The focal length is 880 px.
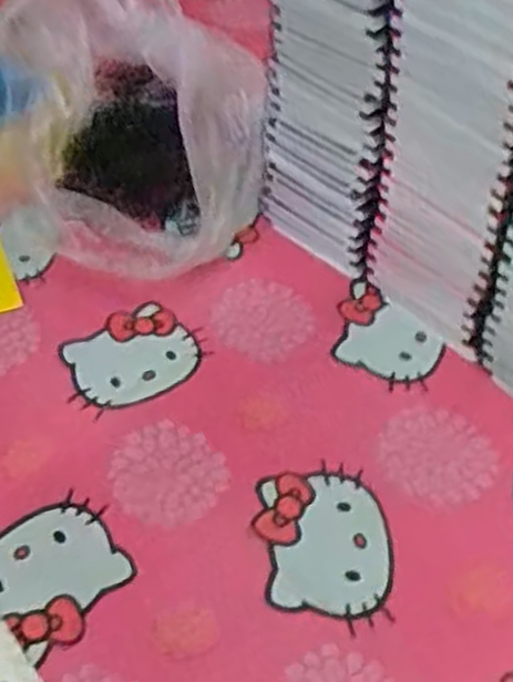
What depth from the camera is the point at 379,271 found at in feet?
1.909

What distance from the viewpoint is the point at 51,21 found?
0.706 metres

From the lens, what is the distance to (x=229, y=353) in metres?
0.568

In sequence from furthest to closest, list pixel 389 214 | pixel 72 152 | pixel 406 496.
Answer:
pixel 72 152
pixel 389 214
pixel 406 496

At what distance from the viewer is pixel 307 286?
595 mm

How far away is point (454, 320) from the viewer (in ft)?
1.803

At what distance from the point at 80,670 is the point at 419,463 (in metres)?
0.209

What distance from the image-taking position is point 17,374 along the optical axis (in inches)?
22.08

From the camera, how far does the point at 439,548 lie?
0.469 m

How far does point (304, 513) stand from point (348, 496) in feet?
0.087

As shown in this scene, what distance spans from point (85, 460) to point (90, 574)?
7.1cm

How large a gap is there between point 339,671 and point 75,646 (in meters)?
0.128

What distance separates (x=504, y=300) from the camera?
499 millimetres

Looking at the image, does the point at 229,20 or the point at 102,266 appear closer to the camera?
the point at 102,266

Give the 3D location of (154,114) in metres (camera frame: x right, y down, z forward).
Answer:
(-0.082, -0.183, 0.709)

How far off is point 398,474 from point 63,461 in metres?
0.190

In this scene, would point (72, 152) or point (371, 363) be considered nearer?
point (371, 363)

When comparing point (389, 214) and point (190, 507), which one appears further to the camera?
point (389, 214)

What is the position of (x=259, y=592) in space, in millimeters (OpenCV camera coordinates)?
(2, 128, 455)

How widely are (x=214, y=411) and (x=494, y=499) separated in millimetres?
170

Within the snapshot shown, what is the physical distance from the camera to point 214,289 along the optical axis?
1.955 feet

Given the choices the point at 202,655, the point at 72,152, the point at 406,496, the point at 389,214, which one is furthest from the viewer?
the point at 72,152

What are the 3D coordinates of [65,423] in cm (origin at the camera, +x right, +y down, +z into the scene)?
(-11.3, 4.9, 53.0)
